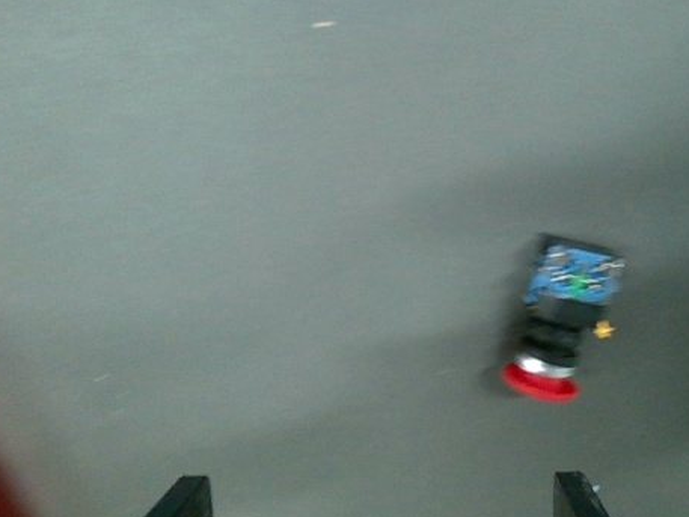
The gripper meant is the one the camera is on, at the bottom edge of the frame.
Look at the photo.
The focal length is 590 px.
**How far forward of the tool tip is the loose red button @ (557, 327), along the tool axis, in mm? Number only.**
122

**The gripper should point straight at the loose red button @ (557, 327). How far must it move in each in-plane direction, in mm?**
right: 75; up: 34

